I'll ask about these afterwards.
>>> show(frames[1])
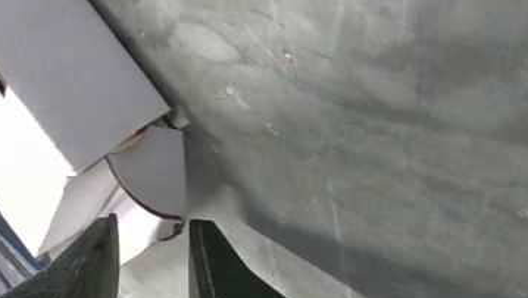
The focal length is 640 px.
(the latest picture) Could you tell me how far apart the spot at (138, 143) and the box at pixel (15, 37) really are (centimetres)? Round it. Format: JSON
{"result_cm": 4}
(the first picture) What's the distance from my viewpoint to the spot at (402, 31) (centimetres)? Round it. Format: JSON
{"result_cm": 9}
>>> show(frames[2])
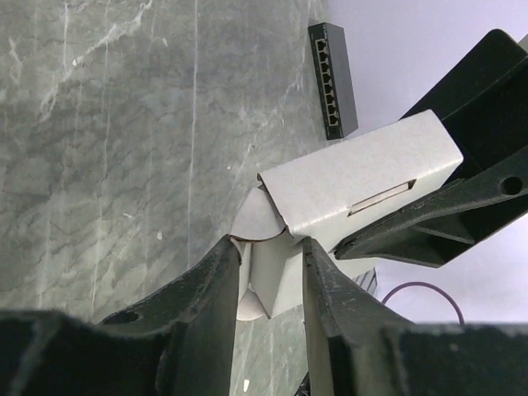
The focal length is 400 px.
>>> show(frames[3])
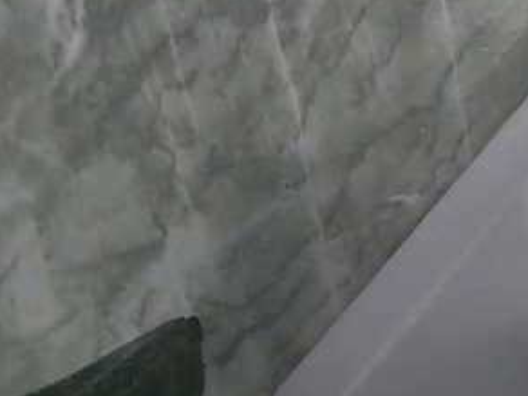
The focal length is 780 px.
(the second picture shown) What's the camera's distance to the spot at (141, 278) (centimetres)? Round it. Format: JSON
{"result_cm": 24}
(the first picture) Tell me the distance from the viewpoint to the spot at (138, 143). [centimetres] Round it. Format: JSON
{"result_cm": 14}
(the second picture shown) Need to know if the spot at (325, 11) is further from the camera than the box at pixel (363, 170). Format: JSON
{"result": true}
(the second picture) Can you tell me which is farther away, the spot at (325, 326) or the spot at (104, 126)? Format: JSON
{"result": "spot at (104, 126)"}
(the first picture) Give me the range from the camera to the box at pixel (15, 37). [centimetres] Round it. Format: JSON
{"result_cm": 13}
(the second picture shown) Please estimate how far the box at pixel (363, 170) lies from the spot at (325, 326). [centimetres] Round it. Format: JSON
{"result_cm": 9}
